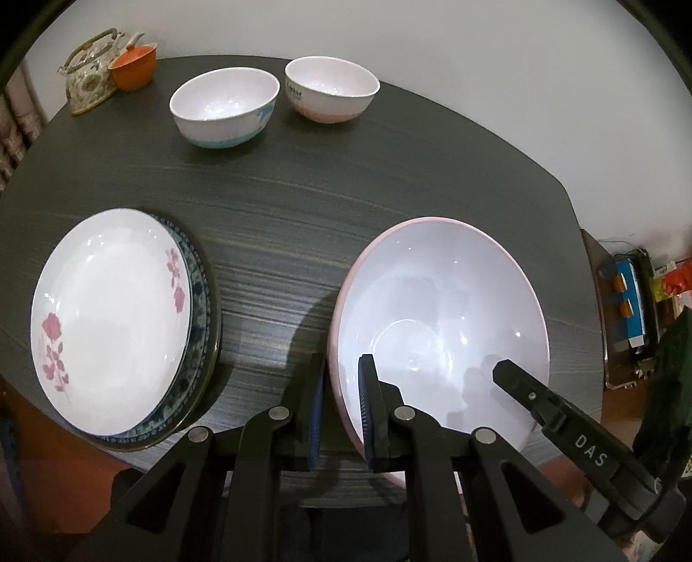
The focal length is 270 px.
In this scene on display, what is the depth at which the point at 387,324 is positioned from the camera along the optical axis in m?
0.180

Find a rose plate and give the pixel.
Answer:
[108, 320]

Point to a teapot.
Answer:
(89, 74)

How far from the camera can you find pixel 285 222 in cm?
21.9

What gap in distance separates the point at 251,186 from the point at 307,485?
0.252 meters

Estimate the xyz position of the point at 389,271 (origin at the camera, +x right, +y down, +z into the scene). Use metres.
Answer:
(0.028, -0.011, 0.166)

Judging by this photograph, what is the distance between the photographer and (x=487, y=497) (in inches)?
1.75

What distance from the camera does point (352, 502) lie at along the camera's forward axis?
15.7 cm

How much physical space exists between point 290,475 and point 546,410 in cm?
17.5

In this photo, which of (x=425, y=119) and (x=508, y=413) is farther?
(x=425, y=119)

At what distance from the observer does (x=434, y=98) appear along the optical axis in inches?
14.74

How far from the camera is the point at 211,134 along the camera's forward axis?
0.590 ft

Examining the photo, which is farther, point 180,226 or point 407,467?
point 180,226

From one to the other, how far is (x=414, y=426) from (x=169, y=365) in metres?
0.147

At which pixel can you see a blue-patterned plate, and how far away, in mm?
(201, 329), 147 mm

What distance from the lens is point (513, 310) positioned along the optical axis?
0.164 metres

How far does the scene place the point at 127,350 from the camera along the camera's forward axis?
139 mm

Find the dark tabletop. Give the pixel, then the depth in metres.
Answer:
(303, 208), 0.228 metres

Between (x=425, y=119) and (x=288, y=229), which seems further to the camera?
(x=425, y=119)

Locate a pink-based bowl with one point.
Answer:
(331, 89)

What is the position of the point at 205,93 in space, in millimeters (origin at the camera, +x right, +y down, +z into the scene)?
(-144, -203, 192)

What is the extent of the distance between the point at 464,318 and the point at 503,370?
0.164 ft

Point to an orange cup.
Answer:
[134, 69]
